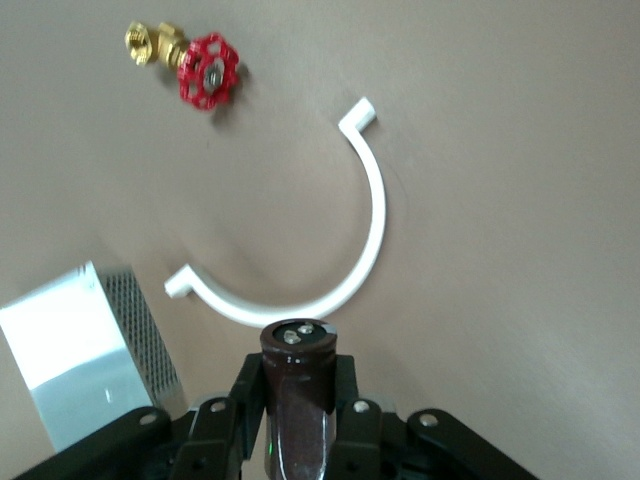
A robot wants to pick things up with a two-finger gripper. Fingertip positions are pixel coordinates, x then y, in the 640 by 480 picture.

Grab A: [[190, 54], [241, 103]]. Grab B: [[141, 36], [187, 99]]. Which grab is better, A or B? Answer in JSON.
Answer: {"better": "A", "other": "finger_hits_object"}

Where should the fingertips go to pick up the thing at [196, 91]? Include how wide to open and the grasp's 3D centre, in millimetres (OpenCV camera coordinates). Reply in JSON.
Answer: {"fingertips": [[177, 60], [253, 98]], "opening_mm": 65, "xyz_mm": [-77, -117, 274]}

